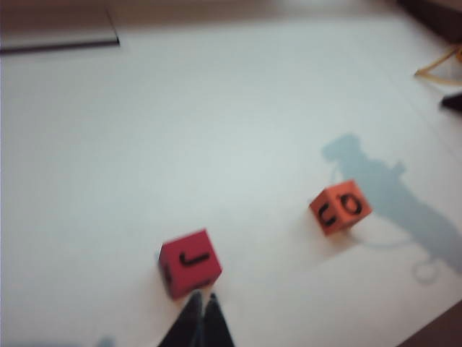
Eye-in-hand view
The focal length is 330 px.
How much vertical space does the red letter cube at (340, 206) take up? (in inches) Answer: 2.0
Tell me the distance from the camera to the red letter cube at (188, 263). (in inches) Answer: 13.8
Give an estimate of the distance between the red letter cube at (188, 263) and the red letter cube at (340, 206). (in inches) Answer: 8.6
